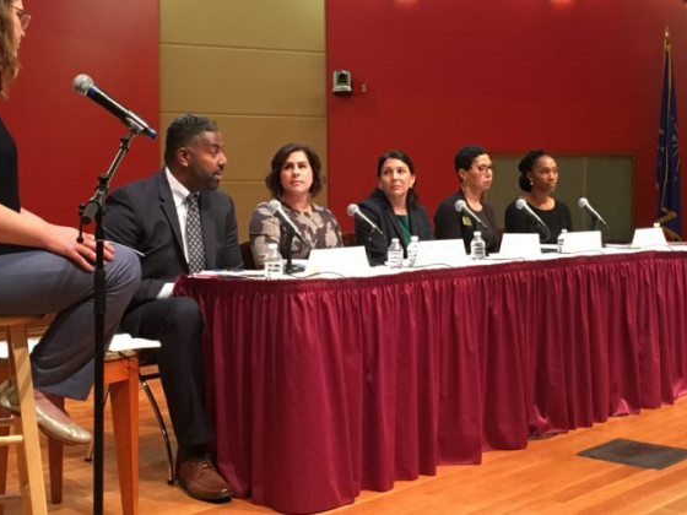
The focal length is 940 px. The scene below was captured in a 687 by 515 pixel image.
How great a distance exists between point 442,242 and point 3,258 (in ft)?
6.28

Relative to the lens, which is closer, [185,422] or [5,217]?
[5,217]

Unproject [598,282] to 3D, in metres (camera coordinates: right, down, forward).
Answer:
(1.04, 0.10, 3.90)

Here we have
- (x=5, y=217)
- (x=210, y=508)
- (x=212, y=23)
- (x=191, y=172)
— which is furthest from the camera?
(x=212, y=23)

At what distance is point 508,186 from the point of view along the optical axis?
26.7 ft

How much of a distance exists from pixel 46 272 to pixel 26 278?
42 mm

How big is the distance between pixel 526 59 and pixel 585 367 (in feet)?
16.4

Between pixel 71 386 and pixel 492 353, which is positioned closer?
pixel 71 386

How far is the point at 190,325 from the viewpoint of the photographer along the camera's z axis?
2.91m

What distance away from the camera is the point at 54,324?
2024 millimetres

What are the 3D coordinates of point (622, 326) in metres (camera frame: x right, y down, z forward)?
(1.19, 0.30, 4.05)

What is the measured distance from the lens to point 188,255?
3349mm

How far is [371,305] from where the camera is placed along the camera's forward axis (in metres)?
2.94

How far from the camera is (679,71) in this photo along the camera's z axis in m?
9.24

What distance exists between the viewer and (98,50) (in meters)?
6.42

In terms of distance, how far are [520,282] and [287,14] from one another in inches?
171

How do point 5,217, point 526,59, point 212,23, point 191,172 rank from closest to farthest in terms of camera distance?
point 5,217 < point 191,172 < point 212,23 < point 526,59

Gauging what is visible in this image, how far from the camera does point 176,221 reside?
3.30 meters

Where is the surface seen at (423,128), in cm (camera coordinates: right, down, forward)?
(66, -107, 779)

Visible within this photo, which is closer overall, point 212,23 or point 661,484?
point 661,484

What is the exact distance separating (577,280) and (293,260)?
46.0 inches

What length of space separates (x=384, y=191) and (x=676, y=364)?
158cm

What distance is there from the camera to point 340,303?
2.84 metres
